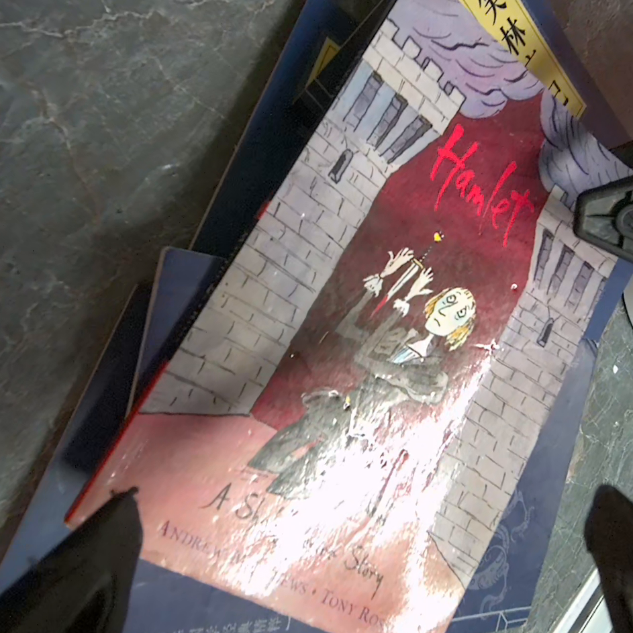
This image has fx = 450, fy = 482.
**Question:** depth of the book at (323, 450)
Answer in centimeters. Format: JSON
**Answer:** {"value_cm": 15.0}

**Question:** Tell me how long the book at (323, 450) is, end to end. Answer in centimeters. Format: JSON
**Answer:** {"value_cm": 24.7}

